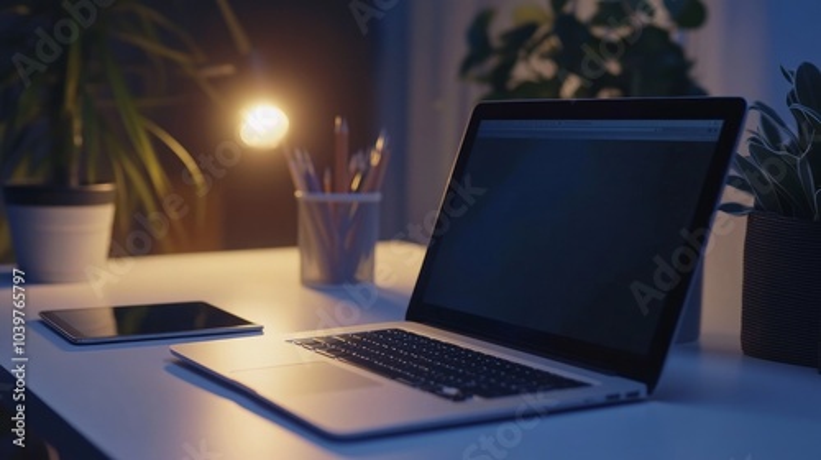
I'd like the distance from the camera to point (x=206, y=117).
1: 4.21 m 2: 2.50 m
2: 2.50 m
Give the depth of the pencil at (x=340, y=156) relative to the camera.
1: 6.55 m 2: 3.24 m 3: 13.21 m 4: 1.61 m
4: 1.61 m
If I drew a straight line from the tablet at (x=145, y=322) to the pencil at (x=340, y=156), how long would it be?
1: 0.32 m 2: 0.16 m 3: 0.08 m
1: 0.32 m
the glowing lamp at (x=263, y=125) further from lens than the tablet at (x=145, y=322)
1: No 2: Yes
2: Yes
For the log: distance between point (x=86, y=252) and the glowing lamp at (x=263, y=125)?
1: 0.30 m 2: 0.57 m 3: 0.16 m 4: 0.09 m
1: 0.30 m
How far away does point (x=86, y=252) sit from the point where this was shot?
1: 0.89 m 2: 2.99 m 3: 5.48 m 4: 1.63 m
4: 1.63 m
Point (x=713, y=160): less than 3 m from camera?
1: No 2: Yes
2: Yes
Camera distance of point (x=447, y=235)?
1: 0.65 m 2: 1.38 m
2: 1.38 m
